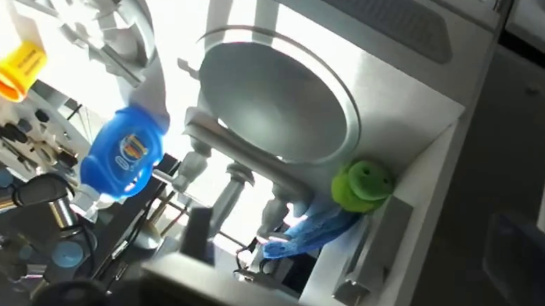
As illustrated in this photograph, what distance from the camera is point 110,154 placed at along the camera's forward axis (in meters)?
0.54

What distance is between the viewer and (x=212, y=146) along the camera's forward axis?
53.7cm

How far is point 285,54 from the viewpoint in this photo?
0.40 meters

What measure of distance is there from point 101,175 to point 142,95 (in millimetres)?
95

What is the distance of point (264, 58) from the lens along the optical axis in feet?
1.37

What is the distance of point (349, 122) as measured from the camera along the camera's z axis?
0.43m

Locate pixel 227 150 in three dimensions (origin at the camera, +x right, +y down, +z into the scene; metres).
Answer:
(-0.047, -0.003, 0.536)

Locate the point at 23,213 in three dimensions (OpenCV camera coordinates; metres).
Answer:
(-1.119, 0.272, 2.269)

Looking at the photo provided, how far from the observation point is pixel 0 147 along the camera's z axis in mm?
2606

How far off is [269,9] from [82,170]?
0.945 feet

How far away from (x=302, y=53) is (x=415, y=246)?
0.17 meters

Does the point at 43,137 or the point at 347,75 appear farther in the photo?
the point at 43,137

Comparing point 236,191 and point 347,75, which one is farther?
point 236,191

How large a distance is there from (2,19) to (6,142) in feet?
7.21

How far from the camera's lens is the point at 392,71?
0.37 metres

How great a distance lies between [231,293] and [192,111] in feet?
1.46

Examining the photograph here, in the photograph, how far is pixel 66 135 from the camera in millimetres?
2148

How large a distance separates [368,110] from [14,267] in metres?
2.45

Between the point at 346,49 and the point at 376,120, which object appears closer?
the point at 346,49

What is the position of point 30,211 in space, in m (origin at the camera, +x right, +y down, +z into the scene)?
(-1.069, 0.258, 2.232)

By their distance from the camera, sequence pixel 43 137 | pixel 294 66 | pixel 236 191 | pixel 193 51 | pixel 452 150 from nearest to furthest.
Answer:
pixel 452 150 < pixel 294 66 < pixel 193 51 < pixel 236 191 < pixel 43 137

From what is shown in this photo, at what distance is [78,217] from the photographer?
188.1cm

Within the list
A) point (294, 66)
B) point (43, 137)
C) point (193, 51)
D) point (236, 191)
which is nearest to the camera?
point (294, 66)
